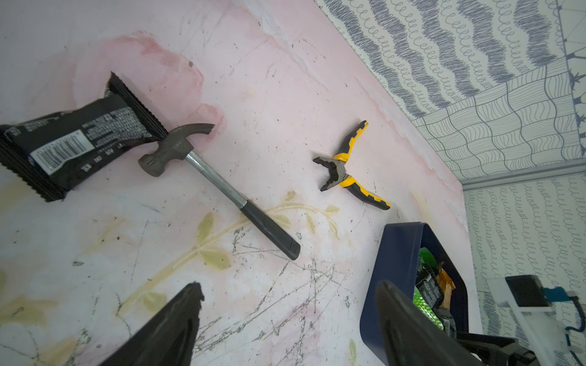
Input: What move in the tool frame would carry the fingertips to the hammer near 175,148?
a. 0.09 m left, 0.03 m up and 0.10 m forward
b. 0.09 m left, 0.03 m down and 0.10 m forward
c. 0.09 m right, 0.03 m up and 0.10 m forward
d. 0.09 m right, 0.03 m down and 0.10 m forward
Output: a
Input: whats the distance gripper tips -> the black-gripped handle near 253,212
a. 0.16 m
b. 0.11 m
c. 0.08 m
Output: b
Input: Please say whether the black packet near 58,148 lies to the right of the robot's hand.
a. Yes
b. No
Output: b
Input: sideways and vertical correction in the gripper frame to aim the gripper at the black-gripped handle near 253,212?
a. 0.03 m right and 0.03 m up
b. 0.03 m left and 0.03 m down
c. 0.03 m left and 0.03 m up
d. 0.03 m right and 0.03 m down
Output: b
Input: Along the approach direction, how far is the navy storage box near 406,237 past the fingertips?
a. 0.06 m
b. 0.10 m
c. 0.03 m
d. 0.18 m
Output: d
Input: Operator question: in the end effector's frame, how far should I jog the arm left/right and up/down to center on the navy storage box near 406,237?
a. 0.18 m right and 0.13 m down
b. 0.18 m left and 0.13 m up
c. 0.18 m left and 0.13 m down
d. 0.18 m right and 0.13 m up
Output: a
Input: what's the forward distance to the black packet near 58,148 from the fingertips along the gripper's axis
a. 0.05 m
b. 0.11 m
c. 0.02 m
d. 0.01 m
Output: a
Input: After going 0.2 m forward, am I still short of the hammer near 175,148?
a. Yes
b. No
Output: b
